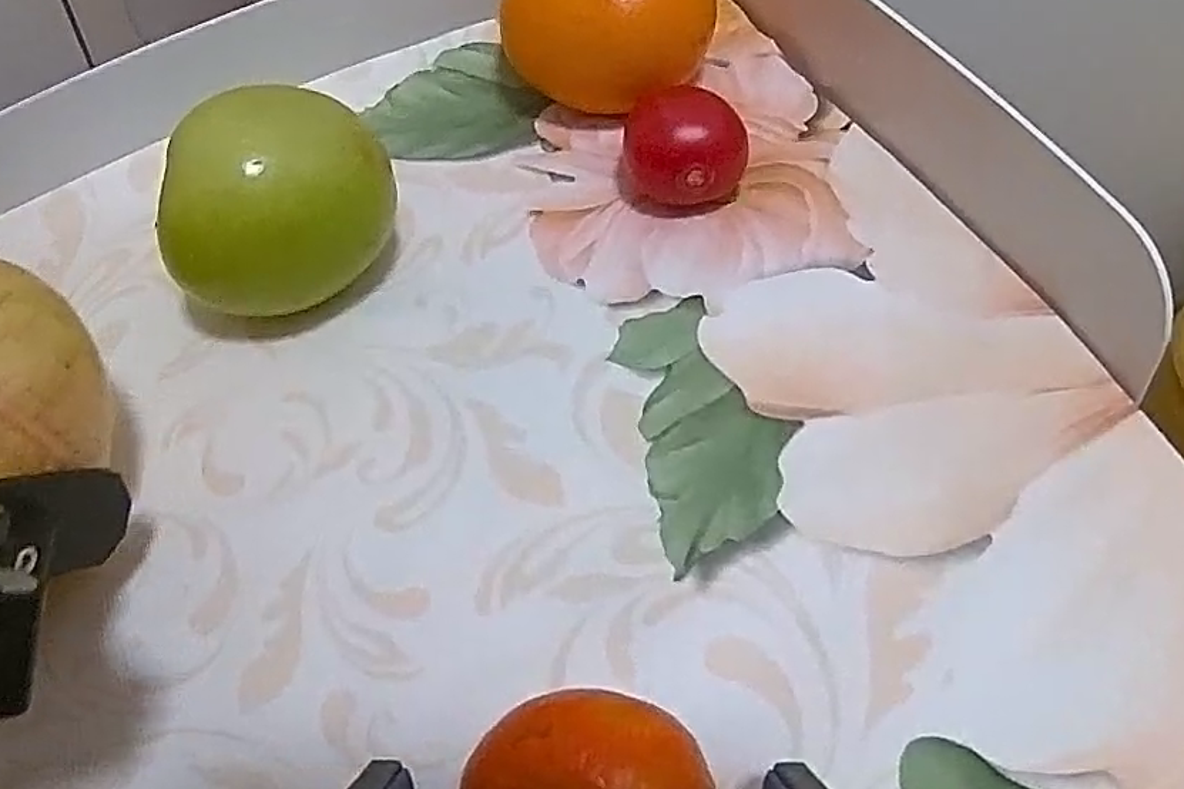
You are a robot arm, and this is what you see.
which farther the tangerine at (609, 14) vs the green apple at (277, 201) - The tangerine.
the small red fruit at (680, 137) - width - 0.029 meters.
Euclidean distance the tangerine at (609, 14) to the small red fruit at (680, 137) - 0.043 meters.
